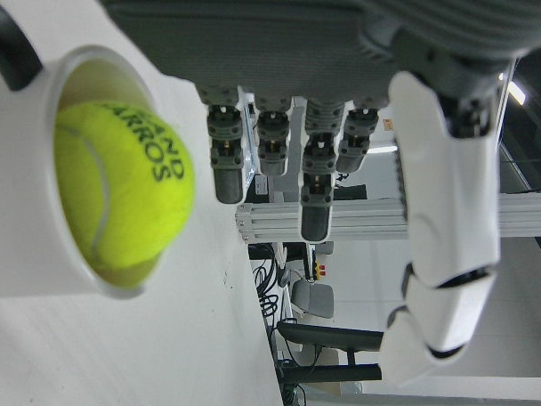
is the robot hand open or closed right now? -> open, with its fingers extended
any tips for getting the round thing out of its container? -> hold the white container steady and grip the tennis ball by the part that sticks out, then pull it straight out through the opening.
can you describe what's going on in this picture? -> a robot hand with dark and white segmented fingers is reaching over a white surface, next to a yellow-green tennis ball sitting in a white cup-like container. the view is turned on its side, and behind the surface there are cables, a grey chair and pale metal bars in what looks like a lab or workshop.
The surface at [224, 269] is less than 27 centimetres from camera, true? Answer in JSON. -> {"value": false}
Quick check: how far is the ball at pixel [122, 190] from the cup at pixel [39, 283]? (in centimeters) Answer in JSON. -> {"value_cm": 4.0}
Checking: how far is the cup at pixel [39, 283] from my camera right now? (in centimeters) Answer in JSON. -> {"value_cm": 13.7}
